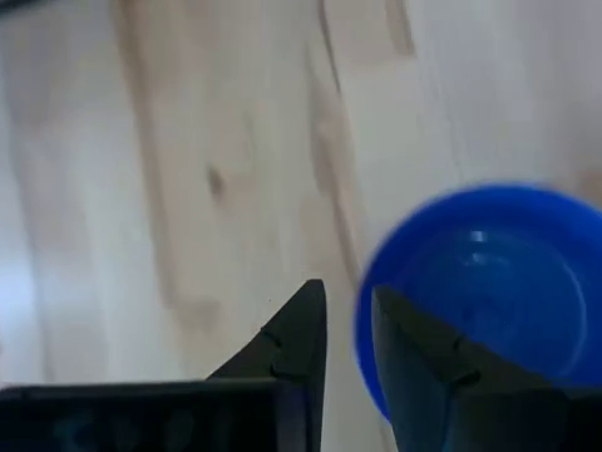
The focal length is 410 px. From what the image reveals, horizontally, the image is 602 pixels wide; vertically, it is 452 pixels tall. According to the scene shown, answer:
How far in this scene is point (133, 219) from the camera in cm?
26.1

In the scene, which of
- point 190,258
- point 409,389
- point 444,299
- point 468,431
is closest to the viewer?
point 468,431

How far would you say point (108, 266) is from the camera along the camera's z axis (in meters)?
0.265

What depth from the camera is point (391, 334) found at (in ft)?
0.274

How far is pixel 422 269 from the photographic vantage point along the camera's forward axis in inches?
7.68

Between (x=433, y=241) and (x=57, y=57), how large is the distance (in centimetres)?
27.9

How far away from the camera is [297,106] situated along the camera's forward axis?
23.6 centimetres

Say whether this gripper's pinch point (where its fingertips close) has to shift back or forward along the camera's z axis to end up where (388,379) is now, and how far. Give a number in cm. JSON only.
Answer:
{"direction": "back", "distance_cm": 2.1}

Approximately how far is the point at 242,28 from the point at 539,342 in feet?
0.787

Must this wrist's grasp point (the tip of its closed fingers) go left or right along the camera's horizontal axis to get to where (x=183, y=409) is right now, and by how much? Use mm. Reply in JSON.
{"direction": "left", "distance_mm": 24}

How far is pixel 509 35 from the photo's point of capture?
0.206 metres

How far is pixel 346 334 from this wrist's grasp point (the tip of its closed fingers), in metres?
0.119

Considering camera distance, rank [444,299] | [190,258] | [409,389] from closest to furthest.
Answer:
[409,389] < [444,299] < [190,258]

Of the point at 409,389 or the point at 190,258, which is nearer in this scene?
the point at 409,389

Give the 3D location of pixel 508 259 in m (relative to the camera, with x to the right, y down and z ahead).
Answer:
(0.101, 0.016, 0.194)

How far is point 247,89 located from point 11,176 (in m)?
0.183

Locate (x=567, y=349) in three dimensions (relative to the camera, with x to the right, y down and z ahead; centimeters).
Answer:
(12.8, 5.9, 18.8)

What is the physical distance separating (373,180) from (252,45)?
0.362 feet

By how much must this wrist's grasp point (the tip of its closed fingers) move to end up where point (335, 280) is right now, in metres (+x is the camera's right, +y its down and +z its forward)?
(0.005, 0.010, 0.115)

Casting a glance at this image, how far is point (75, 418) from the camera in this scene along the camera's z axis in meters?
0.037

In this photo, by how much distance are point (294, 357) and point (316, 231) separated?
164mm

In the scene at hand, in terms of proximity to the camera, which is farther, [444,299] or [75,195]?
[75,195]

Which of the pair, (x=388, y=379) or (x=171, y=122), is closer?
(x=388, y=379)

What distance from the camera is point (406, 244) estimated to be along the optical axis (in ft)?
0.611

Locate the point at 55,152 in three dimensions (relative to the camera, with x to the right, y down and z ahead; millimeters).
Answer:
(-167, -50, 281)

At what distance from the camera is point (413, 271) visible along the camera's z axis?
0.637 feet

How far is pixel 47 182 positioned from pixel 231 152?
0.137 m
